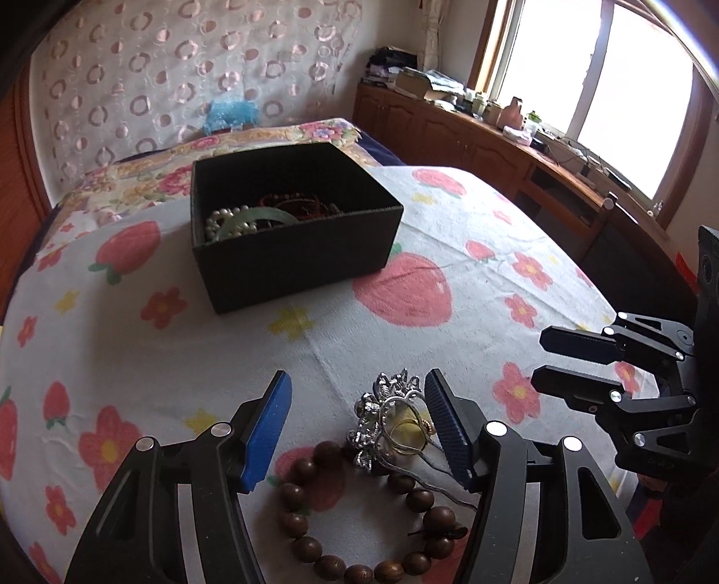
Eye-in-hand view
**Question:** closer one? pixel [284, 339] / the point located at [391, 420]
**Answer:** It's the point located at [391, 420].

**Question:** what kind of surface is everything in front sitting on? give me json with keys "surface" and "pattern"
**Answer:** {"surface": "table covered with a white cloth", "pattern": "strawberries and flowers"}

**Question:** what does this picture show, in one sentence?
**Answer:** robot grippers are over a cloth-covered table with a silver ornament, a brown bead bracelet and a black box of jewelry on it.

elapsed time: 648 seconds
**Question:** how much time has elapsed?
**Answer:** 648 seconds have elapsed.

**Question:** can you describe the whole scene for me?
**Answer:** a black open box with beads and other jewelry in it sits on a white cloth printed with strawberries and flowers, and a brown bead bracelet and a shiny silver piece lie closer to the camera. dark gripper fingers reach in from the bottom, and another gripper is at the right. behind are a floral-covered surface, a patterned curtain, a long wooden cabinet and a bright window.

